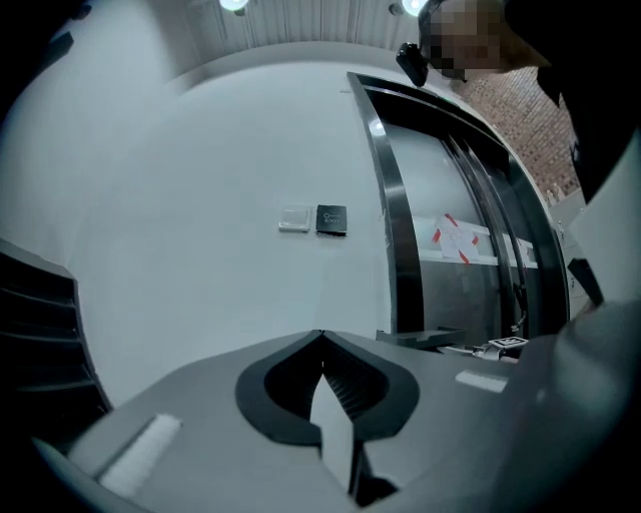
* **camera-to-spot at (192, 338) distance:** 30.3 centimeters
* **camera-nearest of the spot at (401, 222) and the spot at (389, 160):** the spot at (401, 222)
* **distance from the spot at (438, 150) to the spot at (389, 160):** 96.1 centimeters
* **closer to viewer the spot at (438, 150) vs the spot at (344, 324):** the spot at (344, 324)
* **spatial distance the spot at (401, 222) to the spot at (364, 285):** 19.6 centimeters
* **range to the spot at (195, 349):** 29.4 centimeters
* **camera range to the spot at (364, 285):** 36.9 centimeters
